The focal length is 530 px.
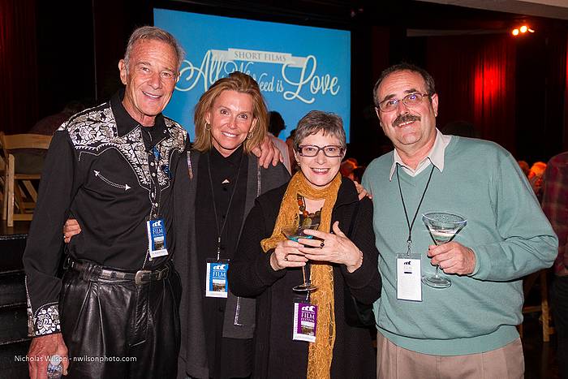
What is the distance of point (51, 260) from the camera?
92.3 inches

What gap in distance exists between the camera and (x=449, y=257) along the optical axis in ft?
6.89

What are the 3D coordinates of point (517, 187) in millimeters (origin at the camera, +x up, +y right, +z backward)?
(10, 988, -2252)

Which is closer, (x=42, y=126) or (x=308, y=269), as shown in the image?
(x=308, y=269)

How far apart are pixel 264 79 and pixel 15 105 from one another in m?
4.53

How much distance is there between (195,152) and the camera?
287 centimetres

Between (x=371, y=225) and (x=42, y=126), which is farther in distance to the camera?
(x=42, y=126)

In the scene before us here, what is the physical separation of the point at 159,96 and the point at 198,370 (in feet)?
4.48

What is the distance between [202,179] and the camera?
2.82 m

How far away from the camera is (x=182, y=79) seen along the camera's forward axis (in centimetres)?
842

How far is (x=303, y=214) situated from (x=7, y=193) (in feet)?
11.9

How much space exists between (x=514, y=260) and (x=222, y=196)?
56.4 inches

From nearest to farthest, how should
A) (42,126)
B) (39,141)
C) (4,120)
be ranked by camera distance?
(39,141)
(42,126)
(4,120)

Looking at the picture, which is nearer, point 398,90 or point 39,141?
point 398,90

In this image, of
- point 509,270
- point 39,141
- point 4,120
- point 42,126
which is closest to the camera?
point 509,270

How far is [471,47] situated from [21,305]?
1493cm

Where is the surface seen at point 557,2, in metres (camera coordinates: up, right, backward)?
(2.69, 3.94, -7.65)

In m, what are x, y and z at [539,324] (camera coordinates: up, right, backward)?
(-1.64, 3.11, -6.48)

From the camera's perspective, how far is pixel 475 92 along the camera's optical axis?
1571cm

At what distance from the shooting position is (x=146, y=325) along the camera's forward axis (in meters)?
2.48

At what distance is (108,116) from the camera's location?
2484 millimetres

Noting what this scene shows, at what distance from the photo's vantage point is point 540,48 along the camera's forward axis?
1378 centimetres

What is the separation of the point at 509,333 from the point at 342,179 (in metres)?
1.02
